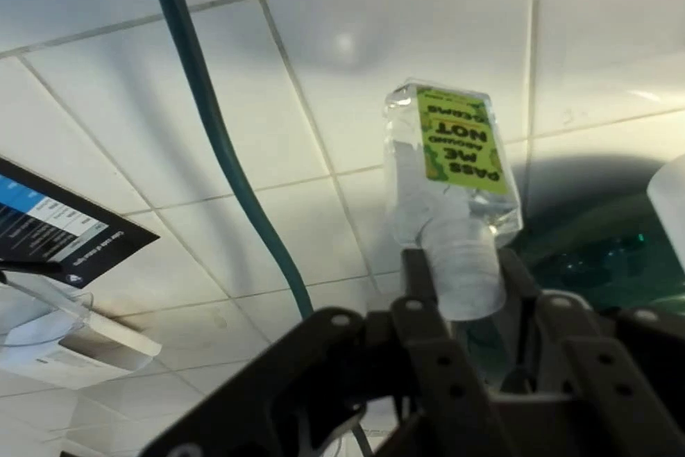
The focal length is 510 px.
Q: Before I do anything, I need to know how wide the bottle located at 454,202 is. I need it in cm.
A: 4.3 centimetres
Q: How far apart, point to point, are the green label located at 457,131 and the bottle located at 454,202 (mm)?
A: 31 millimetres
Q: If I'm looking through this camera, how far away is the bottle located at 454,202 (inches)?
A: 6.5 inches
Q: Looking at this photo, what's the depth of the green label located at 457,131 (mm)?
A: 183 millimetres
